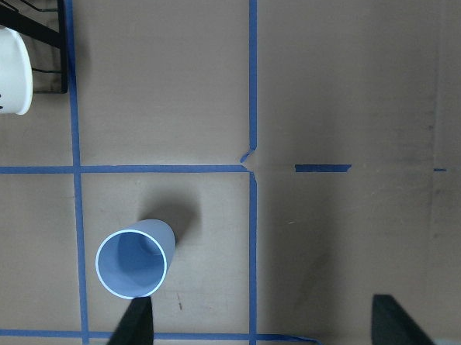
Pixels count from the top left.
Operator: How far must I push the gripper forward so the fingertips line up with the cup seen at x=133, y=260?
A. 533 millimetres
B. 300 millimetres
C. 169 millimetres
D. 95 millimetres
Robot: B.
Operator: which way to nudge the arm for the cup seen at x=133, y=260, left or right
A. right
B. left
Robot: B.
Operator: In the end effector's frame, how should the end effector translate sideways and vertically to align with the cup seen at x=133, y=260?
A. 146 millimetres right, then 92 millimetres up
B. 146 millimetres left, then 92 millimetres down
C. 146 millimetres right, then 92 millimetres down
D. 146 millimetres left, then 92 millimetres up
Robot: B.
